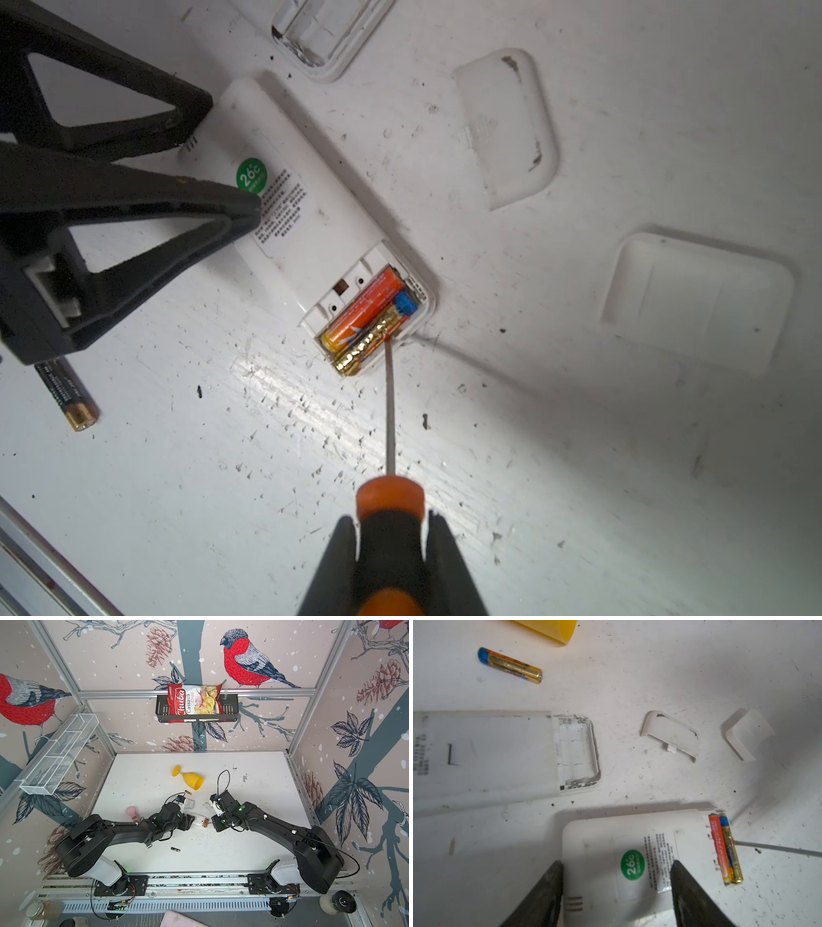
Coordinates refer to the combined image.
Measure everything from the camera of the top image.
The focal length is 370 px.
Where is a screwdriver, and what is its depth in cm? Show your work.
Location: (388, 494)
Endpoints: (356, 497), (424, 497)
Span in the image = 424 - 356 = 68 px
Actual span ~ 1.6 cm
Depth = focal length * actual span / span in the image = 370 * 1.6 / 68 = 8.7 cm
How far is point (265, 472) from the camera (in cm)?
18.1
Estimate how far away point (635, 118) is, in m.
0.137
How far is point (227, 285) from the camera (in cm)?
18.2
